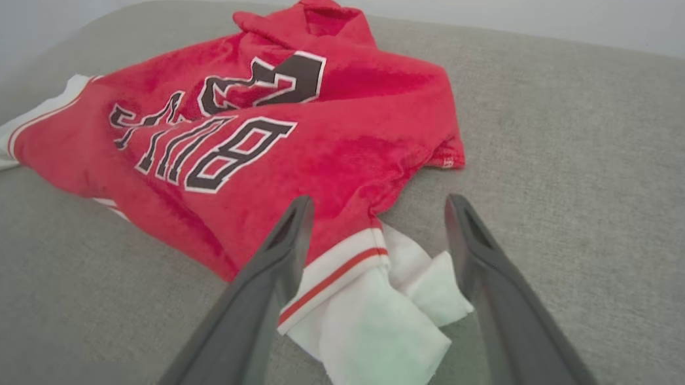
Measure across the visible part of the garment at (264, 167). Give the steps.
Real size ≈ 27.4 cm
Endpoints: (58, 187), (462, 148)
Size in the image = √((462 - 58)² + (187 - 148)²) = 406 px
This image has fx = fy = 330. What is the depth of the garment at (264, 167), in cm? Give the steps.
Distance from the camera = focal length × real size / size in the image = 330 × 27.4 / 406 = 22.3 cm
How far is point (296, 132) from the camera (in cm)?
20.1
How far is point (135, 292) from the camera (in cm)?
20.0
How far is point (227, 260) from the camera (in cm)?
17.4
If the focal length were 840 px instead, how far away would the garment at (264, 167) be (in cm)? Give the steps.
Distance from the camera = focal length × real size / size in the image = 840 × 27.4 / 406 = 56.7 cm
